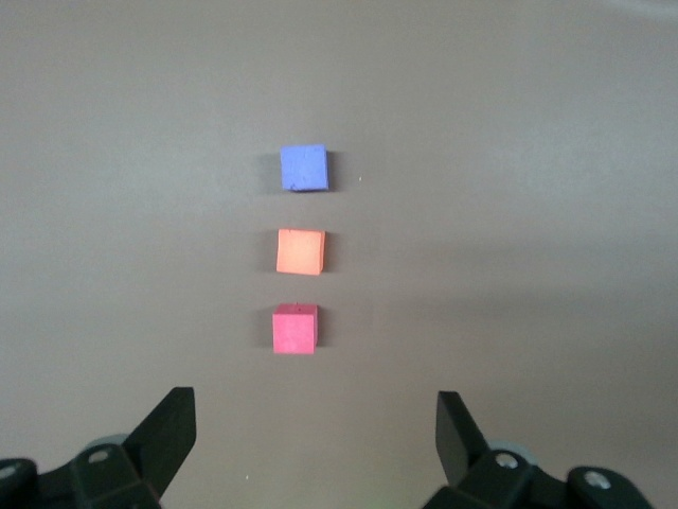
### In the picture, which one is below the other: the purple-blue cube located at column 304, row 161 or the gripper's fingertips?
The gripper's fingertips

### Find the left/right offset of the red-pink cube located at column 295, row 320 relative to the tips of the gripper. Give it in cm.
Left: 5.9 centimeters

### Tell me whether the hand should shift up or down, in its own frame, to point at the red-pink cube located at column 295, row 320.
Down

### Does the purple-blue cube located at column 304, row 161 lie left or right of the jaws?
Left

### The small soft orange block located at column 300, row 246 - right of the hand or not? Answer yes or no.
No

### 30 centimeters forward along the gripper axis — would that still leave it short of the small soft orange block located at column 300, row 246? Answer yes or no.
Yes

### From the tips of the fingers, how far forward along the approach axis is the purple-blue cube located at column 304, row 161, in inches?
~16.4 inches

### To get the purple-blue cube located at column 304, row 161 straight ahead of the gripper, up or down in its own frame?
Up

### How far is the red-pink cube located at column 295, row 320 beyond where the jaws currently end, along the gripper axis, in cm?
~42.8 centimeters

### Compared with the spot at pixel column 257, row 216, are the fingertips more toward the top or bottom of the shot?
Bottom

